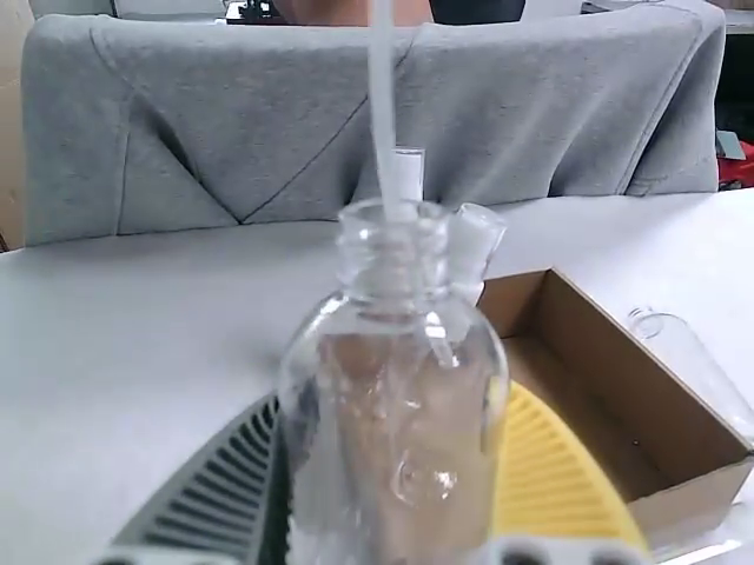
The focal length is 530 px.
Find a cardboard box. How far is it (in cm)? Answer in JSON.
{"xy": [672, 456], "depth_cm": 26.2}
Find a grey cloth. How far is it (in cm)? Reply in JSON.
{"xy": [163, 126], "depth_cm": 37.2}
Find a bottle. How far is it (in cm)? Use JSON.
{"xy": [398, 440], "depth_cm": 9.2}
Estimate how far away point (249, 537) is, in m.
0.080
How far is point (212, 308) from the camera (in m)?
0.402
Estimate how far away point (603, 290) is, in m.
0.406
